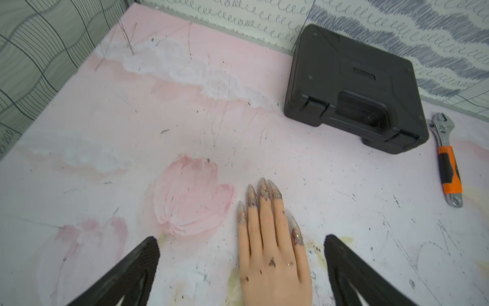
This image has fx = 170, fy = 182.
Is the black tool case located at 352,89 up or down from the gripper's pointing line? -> In the gripper's own frame, pointing straight at the black tool case located at 352,89 requires the gripper to move up.
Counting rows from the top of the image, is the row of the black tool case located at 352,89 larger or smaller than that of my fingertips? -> The row number is smaller for the black tool case located at 352,89.
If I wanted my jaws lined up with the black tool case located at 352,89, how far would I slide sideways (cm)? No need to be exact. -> For the fingers to line up with the black tool case located at 352,89, the hand should shift 18 cm to the right.
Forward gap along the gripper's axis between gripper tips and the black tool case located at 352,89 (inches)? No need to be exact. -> Only counting the approach direction, the black tool case located at 352,89 is forward of the fingertip plane by 9 in.
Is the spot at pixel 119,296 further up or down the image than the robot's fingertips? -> In the image, the spot at pixel 119,296 appears further down.
